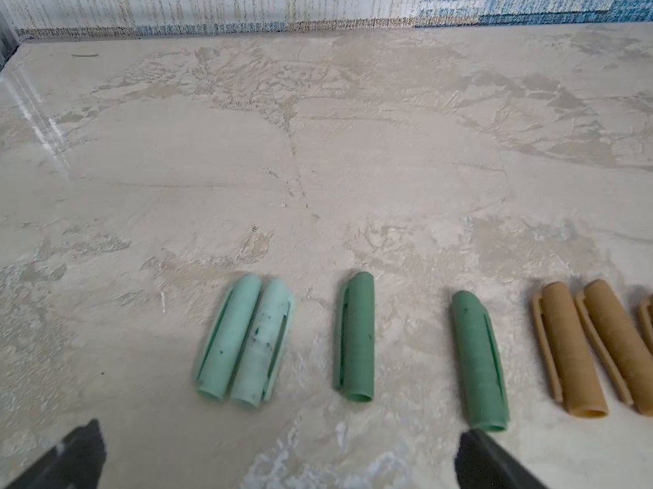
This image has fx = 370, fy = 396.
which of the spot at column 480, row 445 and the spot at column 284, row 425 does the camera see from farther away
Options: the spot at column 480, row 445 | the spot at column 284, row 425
the spot at column 284, row 425
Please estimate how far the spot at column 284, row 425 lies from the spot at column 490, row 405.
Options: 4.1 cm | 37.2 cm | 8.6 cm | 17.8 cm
8.6 cm
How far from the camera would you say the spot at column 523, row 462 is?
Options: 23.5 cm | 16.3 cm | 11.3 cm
16.3 cm
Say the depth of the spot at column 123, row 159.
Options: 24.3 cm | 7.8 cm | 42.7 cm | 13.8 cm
24.3 cm
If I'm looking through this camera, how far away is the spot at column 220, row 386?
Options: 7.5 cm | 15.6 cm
15.6 cm
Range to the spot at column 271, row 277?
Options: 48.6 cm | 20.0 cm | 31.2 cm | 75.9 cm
20.0 cm
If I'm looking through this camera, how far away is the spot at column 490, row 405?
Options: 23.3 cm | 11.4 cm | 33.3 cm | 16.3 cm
16.3 cm
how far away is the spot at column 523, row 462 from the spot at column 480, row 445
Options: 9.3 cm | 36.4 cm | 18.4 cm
9.3 cm
